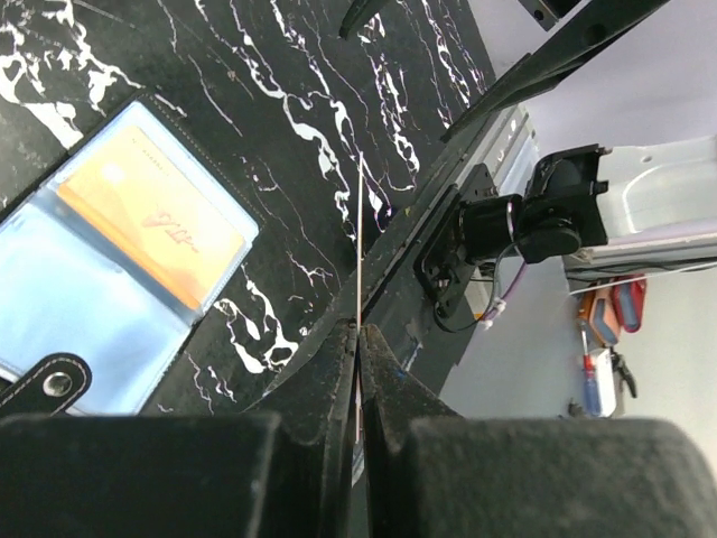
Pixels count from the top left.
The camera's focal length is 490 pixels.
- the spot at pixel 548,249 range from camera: 43 centimetres
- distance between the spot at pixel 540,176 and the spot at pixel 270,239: 26 centimetres
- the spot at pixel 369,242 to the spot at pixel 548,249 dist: 16 centimetres
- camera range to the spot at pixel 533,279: 66 centimetres
